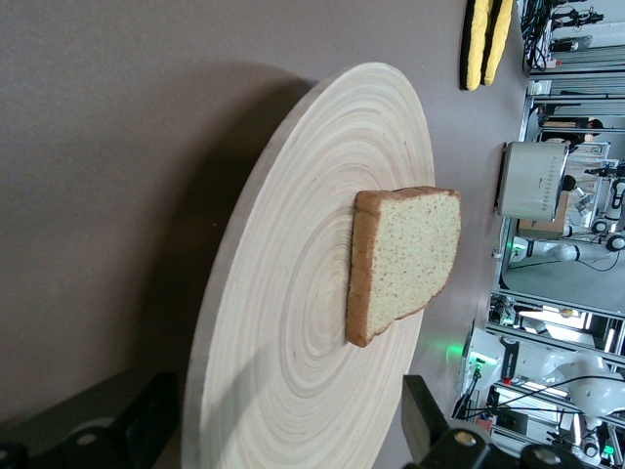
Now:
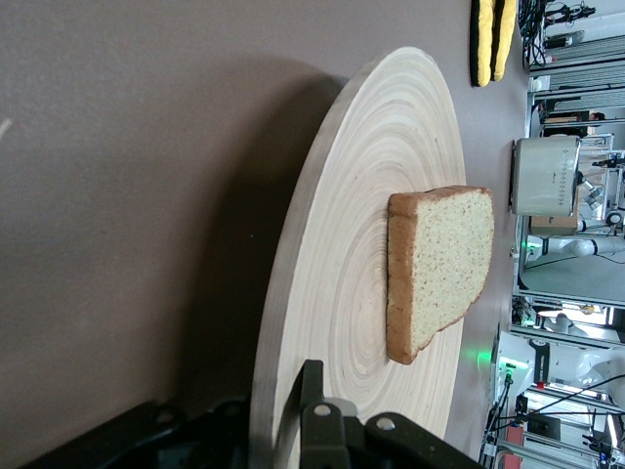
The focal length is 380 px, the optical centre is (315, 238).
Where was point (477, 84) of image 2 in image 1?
[465, 88]
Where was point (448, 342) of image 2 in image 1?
[407, 331]
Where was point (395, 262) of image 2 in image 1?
[357, 253]
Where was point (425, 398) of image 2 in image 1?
[377, 381]
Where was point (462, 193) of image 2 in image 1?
[428, 195]
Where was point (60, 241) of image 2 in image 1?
[36, 220]
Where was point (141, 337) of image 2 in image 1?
[104, 305]
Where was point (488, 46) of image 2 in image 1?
[480, 51]
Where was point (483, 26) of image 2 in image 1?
[476, 32]
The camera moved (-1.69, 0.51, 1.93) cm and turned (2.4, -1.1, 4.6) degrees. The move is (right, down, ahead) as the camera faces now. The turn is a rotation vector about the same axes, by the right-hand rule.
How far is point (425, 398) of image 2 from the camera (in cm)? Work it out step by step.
In image 1: (377, 381)
Lens distortion: small
With the camera's turn undone = (377, 381) rotated by (-2.4, 1.1, -4.6) degrees = (398, 394)
Shift in x = 398 - 425 = -27 px
Pixels from centre = 398 - 315 = 83 px
Depth = (focal length * move right - pixels from centre * move ahead) / shift = (380 * (-1.69) - 83 * 1.93) / (-27) = (-642.2 - 160.19) / (-27) = -802.39 / (-27) = 29.7 cm
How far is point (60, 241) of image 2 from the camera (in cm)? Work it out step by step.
In image 1: (36, 220)
Lens distortion: small
With the camera's turn undone = (36, 220) rotated by (-2.4, 1.1, -4.6) degrees = (47, 258)
Shift in y = 258 - 241 = 17 px
Pixels from centre = 258 - 238 = 20 px
Depth = (focal length * move down - pixels from centre * move ahead) / shift = (380 * 0.51 - 20 * 1.93) / 17 = (193.8 - 38.6) / 17 = 155.2 / 17 = 9.1 cm
